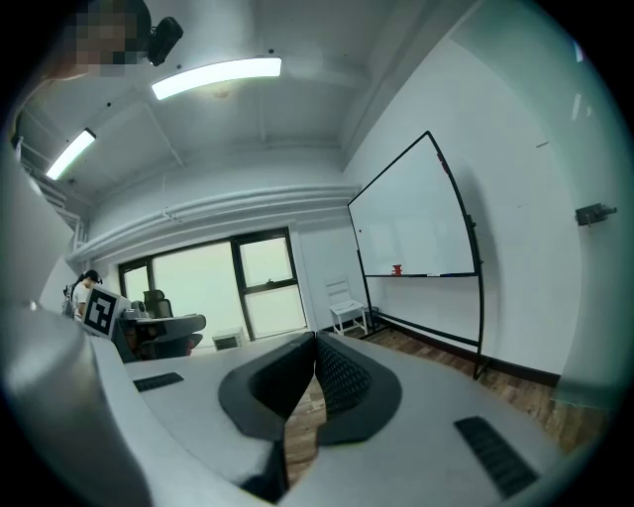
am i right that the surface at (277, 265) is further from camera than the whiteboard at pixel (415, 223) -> Yes.
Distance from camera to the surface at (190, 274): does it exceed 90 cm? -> Yes.
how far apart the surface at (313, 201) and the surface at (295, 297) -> 156 cm.
